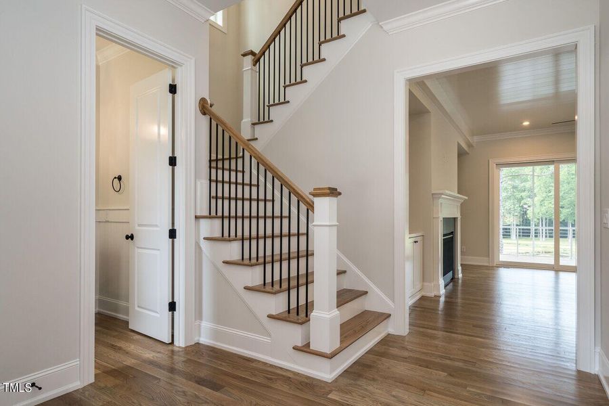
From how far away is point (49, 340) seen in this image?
2.06 m

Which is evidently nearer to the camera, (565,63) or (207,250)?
(207,250)

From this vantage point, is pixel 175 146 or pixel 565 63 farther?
pixel 565 63

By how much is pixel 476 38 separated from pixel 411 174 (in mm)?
2132

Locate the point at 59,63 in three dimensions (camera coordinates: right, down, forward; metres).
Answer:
(-1.47, -0.84, 2.12)

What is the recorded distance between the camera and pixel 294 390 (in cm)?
218

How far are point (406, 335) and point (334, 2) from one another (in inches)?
163

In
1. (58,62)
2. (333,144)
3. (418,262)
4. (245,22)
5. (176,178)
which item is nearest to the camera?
(58,62)

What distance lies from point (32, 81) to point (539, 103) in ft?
21.5

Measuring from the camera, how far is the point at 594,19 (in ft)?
8.08

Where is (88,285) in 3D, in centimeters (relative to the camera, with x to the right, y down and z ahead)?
(-137, 52, 224)

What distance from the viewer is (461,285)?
537 centimetres

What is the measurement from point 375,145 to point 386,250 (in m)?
0.99

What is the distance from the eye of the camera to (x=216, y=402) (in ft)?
6.64

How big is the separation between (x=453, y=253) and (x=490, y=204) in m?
2.37

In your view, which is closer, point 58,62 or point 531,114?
point 58,62

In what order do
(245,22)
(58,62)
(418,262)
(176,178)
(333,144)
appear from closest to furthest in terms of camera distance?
(58,62) → (176,178) → (333,144) → (418,262) → (245,22)

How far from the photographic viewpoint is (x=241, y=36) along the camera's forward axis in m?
5.45

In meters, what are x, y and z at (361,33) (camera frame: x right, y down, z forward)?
(0.57, -1.68, 3.49)

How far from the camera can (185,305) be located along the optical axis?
9.44 ft

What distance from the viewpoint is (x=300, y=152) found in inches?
152

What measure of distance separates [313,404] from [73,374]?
1472mm

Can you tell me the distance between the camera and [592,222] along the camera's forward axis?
2.41 metres
